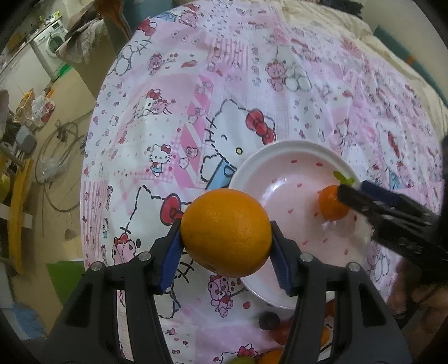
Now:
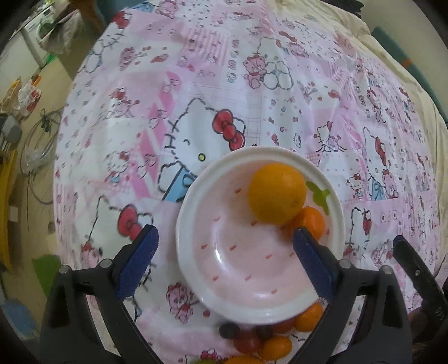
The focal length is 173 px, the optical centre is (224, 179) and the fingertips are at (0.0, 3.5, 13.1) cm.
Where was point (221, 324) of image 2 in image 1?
[261, 316]
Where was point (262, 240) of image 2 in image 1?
[298, 227]
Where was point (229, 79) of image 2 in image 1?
[254, 83]
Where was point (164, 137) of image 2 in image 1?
[204, 131]
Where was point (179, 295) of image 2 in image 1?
[221, 285]
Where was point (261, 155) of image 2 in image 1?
[294, 148]
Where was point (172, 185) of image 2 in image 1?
[214, 175]
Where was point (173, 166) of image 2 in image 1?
[215, 157]
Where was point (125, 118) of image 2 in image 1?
[163, 115]
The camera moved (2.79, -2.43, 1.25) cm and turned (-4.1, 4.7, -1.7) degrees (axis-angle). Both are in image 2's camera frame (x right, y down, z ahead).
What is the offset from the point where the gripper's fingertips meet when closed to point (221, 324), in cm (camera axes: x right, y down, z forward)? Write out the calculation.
Match in image 1: (261, 316)
Lens distortion: too large to triangulate
Estimated depth ≈ 14.5 cm
Right of the camera ≈ -0.4 cm
Down from the camera ≈ 16.5 cm
From the fingertips = (right, down, depth) − fingertips = (-0.4, 16.5, 14.5) − (0.0, 3.5, 13.1) = (-0.4, 13.0, 1.4) cm
If I closed now, would that point be between the fingertips? no
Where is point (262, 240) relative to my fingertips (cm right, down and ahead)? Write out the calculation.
Match in image 1: (298, 227)
Lens distortion: small
Without the rotation = (298, 227) rotated by (4.1, -4.7, 1.7) degrees = (279, 215)
Parallax in y = 215 − 240 = -25 px
Pixels from centre = 215 − 179 = 36 px
Depth = (focal length × move down − pixels from centre × move ahead) / parallax = (173 × (-2.43) − 36 × 1.25) / (-25) = (-420.39 − 45) / (-25) = -465.39 / (-25) = 18.6 cm
Right of the camera ≈ 4.3 cm
Down from the camera ≈ 7.0 cm
From the fingertips = (right, down, depth) − fingertips = (4.3, 7.0, 18.6) − (0.0, 3.5, 13.1) = (4.3, 3.5, 5.5) cm
If I closed now, would that point be between the fingertips? no
